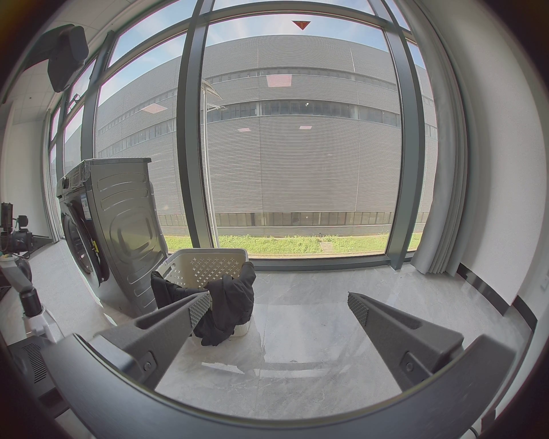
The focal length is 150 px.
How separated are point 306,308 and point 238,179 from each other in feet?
2.867

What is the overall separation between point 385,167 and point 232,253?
3.717 feet

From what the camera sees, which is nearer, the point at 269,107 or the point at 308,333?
the point at 308,333

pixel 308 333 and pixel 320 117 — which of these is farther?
pixel 320 117

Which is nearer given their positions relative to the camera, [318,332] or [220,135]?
[318,332]

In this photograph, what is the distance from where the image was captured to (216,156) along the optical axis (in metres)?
0.891

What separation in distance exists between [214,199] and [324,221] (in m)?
0.787

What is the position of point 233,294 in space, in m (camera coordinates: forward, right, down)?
(0.427, -0.131, 0.237)

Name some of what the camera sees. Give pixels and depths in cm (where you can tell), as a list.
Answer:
- curtain [441, 171]
- basket [200, 267]: 70.1 cm

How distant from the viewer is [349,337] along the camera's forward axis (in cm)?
52.6

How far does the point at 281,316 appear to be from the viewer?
68.2 cm

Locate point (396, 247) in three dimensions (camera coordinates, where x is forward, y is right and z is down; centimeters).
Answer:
(93.5, 93.4, 21.5)

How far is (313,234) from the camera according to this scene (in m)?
1.038

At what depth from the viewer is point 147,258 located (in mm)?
652

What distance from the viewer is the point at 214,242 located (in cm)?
109.7

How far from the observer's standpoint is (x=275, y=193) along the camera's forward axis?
0.960 meters

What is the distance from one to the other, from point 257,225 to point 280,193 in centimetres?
26.7

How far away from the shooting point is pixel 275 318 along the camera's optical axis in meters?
0.672
